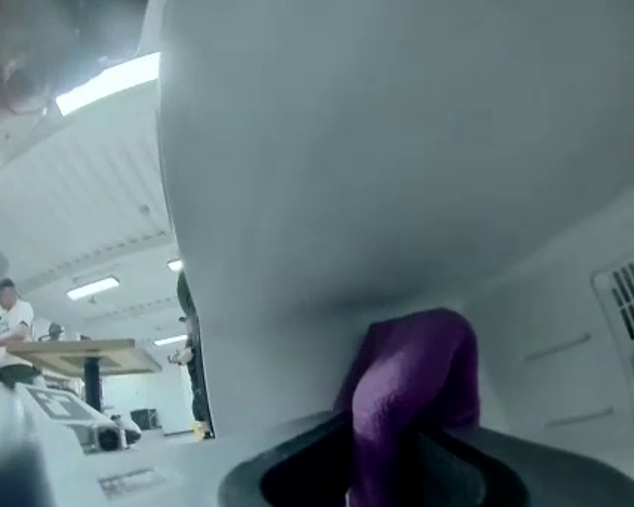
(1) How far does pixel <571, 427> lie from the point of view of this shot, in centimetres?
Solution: 6.1 centimetres
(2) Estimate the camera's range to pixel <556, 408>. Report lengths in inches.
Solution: 3.0 inches
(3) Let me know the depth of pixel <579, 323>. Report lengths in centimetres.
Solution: 8.0 centimetres
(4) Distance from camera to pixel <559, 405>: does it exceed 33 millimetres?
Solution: yes
